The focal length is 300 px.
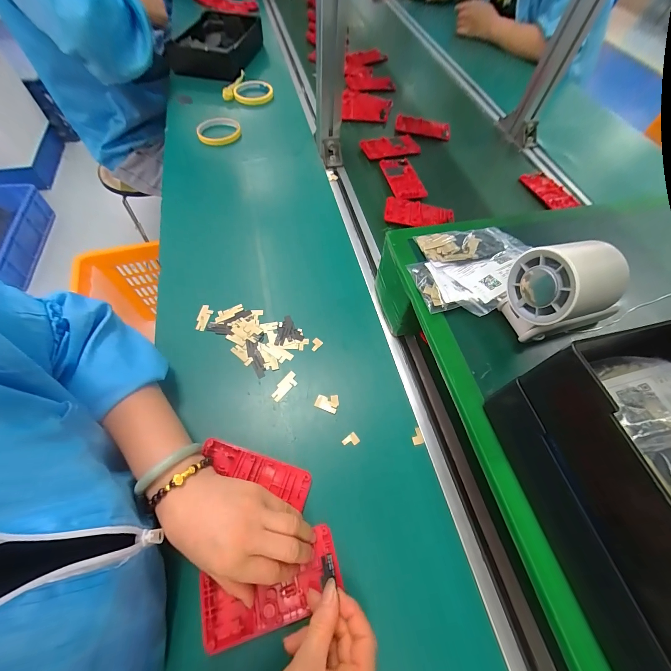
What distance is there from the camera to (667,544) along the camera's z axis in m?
0.263

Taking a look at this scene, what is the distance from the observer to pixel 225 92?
710 mm

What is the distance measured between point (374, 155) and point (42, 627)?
0.708m

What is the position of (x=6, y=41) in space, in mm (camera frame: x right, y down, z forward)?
(-1573, -1406, 1437)

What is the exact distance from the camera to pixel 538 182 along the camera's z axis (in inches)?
22.77

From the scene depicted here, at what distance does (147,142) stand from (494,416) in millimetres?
1086

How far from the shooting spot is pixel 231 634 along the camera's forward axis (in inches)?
10.14

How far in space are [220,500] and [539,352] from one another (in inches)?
12.96

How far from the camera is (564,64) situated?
0.550 metres

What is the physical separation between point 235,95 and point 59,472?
0.834 m

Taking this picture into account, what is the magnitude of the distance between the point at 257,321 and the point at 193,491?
0.219m

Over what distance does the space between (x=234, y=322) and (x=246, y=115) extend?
58.5 centimetres

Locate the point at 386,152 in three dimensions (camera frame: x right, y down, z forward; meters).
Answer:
(0.100, -0.362, 0.595)

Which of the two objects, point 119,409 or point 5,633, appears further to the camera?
point 119,409

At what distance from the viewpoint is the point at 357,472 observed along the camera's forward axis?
91.1 cm

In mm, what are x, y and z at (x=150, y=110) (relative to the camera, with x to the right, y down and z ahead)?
(-530, -644, 859)

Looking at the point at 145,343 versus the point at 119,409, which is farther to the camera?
the point at 145,343

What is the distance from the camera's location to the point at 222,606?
0.871 feet

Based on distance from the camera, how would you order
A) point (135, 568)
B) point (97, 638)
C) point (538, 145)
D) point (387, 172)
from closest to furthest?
point (97, 638) → point (135, 568) → point (387, 172) → point (538, 145)

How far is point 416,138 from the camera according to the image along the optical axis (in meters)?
0.628

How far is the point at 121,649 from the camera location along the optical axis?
7.62 inches

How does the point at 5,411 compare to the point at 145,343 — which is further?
the point at 145,343

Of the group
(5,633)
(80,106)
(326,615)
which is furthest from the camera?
(80,106)
